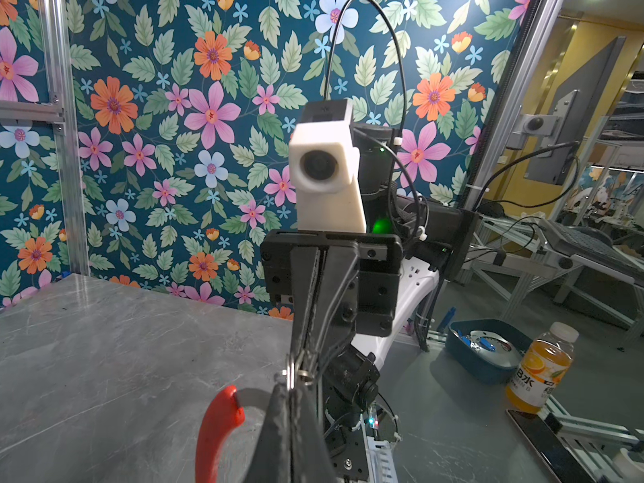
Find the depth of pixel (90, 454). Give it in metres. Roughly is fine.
0.35 m

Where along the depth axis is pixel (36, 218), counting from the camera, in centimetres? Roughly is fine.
59 cm

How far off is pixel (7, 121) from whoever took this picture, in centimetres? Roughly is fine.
50 cm

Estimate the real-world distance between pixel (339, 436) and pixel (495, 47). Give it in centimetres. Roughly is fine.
77 cm

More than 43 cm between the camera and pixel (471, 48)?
yes

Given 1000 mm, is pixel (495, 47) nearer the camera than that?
yes

